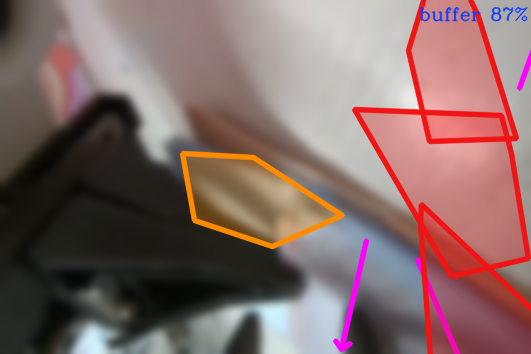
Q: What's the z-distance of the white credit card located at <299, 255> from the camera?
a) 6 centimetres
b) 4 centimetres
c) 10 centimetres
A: c
